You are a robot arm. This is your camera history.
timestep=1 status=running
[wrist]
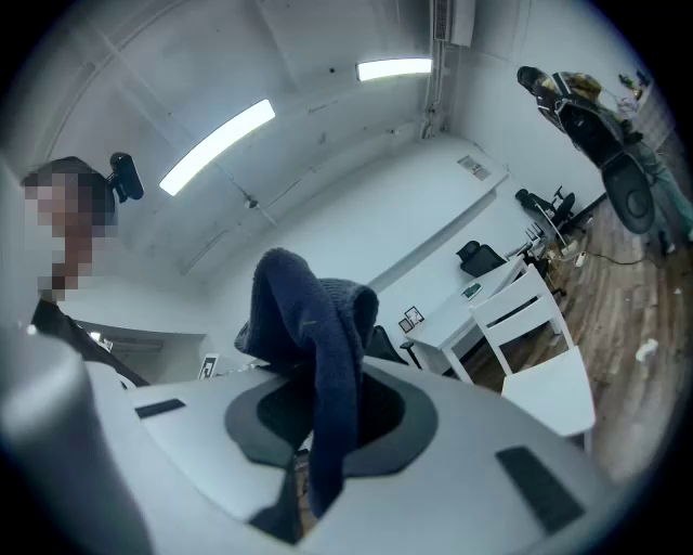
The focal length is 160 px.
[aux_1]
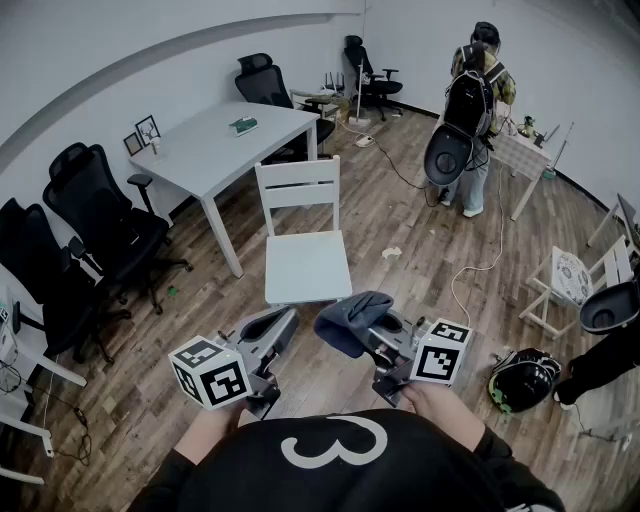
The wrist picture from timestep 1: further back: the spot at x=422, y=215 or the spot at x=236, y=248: spot at x=236, y=248
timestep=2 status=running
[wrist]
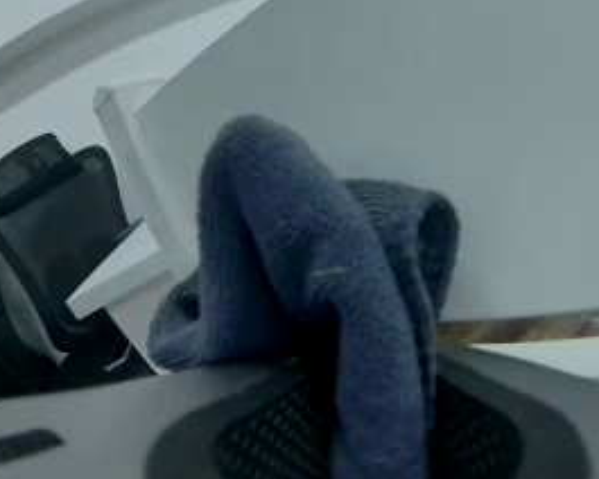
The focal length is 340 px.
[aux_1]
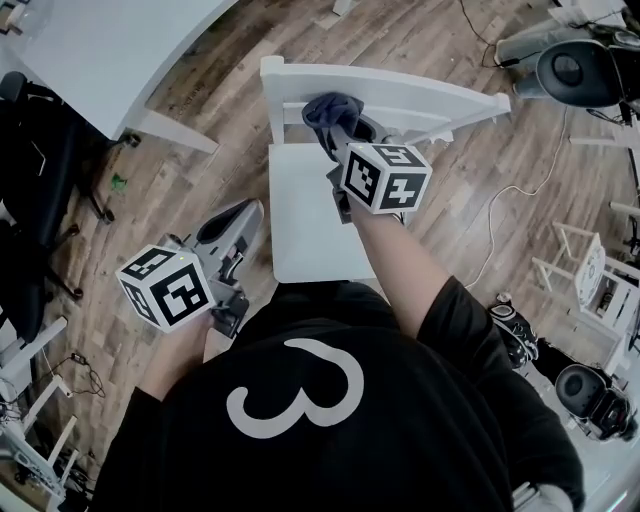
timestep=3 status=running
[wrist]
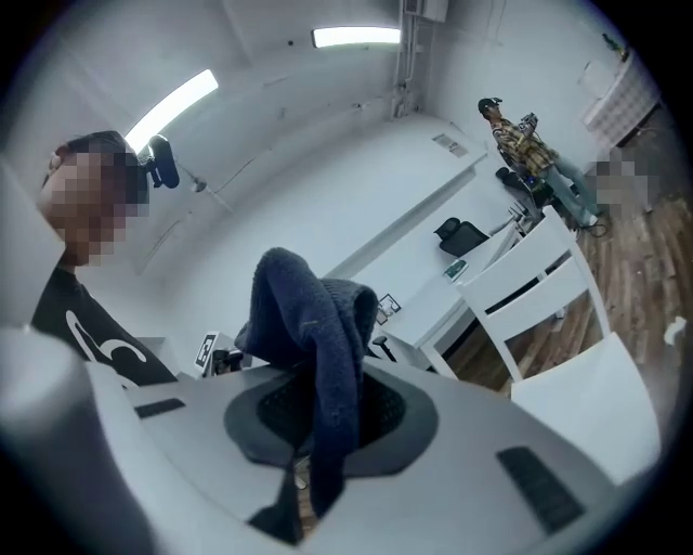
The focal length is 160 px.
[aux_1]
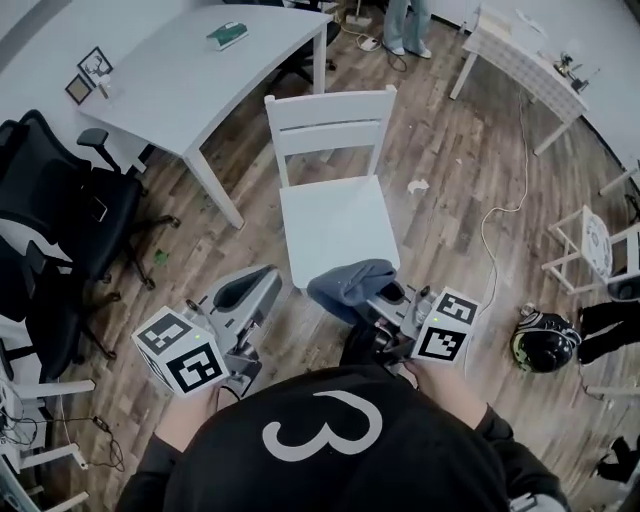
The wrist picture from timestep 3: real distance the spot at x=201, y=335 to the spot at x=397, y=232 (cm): 264
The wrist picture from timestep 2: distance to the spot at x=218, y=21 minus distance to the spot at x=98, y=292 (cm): 79
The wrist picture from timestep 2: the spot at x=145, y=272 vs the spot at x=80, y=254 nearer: spot at x=145, y=272
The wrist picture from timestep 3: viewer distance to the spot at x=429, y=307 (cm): 86
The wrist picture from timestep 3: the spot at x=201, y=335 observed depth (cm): 158
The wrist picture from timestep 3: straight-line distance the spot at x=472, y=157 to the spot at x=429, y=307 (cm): 266
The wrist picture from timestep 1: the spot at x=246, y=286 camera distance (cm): 210
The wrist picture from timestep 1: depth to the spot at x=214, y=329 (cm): 203
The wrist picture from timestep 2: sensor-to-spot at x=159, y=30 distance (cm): 111
